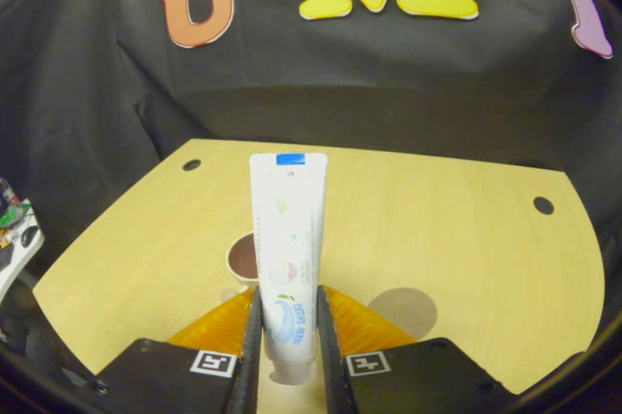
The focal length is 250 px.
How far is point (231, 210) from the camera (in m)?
0.467
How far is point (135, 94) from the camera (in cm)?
75.7
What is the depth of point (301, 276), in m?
0.111
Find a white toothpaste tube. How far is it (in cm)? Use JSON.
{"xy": [287, 174], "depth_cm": 10.8}
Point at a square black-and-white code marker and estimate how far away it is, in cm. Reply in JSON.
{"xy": [214, 363], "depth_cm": 5.8}
